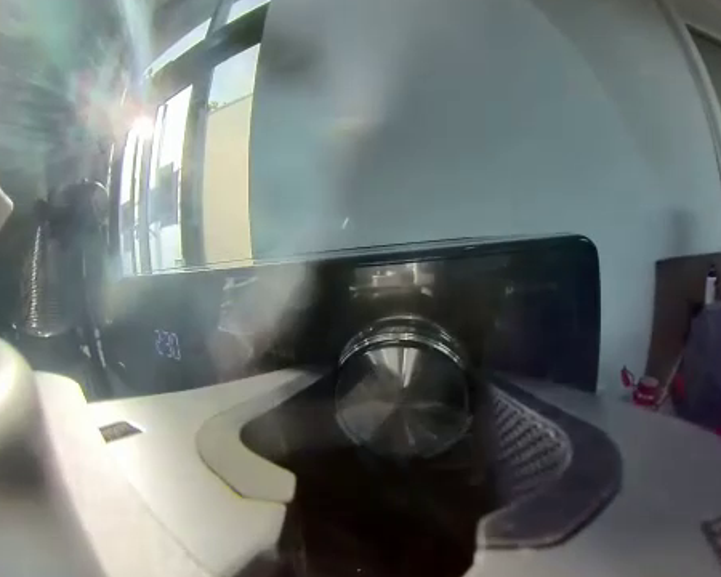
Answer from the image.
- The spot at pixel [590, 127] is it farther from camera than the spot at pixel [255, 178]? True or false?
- False.
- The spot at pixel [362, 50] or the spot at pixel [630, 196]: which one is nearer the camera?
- The spot at pixel [630, 196].
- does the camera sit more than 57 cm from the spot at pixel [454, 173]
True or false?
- True.
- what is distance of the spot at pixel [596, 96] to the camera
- 48.2 cm.
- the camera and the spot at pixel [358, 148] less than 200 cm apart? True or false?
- True.
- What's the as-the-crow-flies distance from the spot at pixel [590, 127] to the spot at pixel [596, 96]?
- 16.1 cm.
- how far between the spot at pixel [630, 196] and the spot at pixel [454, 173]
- 73.8 cm.
